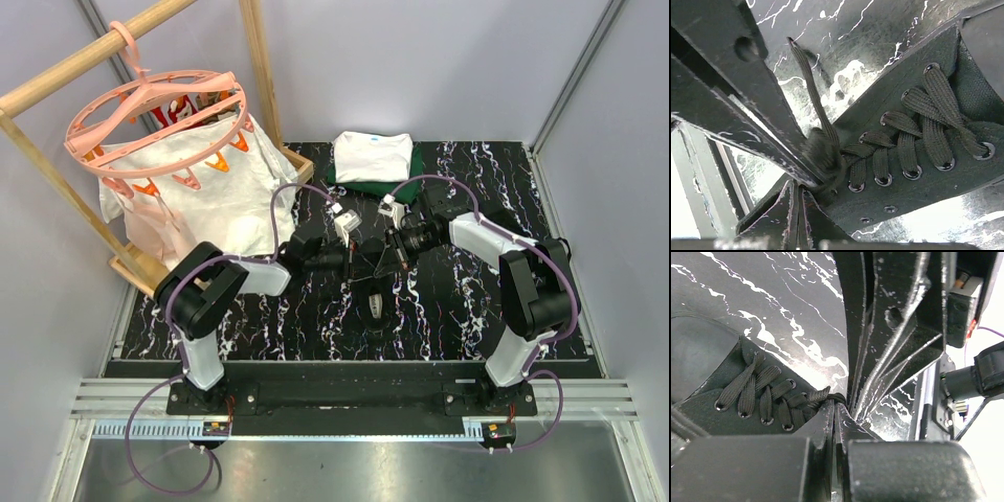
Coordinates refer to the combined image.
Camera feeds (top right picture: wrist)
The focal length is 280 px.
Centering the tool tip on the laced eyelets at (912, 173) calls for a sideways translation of 6 cm to the right.
